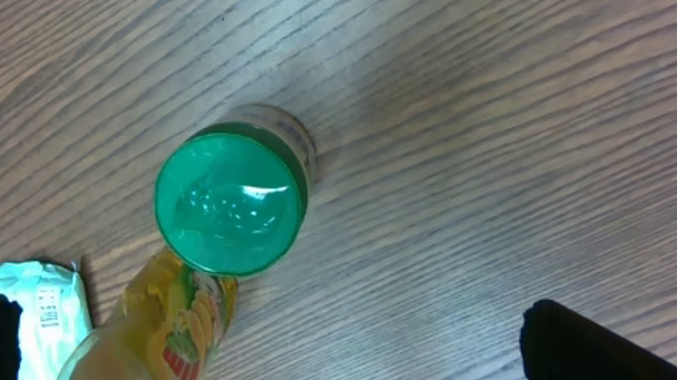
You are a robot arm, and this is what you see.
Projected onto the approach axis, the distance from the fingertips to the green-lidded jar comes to 112 millimeters.
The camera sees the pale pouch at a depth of 308 millimeters.
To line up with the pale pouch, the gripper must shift left.
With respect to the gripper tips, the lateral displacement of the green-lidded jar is 20 millimeters to the left.
